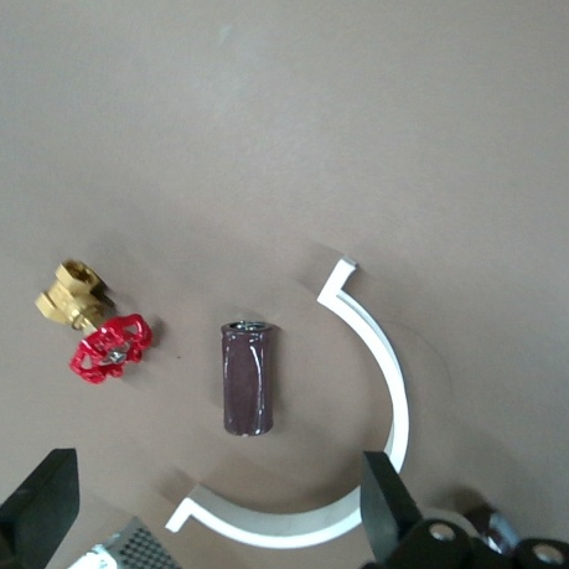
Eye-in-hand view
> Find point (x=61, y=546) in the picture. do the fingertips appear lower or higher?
The fingertips are higher in the picture.
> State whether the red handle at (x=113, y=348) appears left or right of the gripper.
Pretty sure it's left.
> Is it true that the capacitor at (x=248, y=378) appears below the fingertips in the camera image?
No.
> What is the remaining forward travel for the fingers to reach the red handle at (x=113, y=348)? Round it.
Close to 5 in.
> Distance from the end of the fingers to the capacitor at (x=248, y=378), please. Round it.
Roughly 4 in.
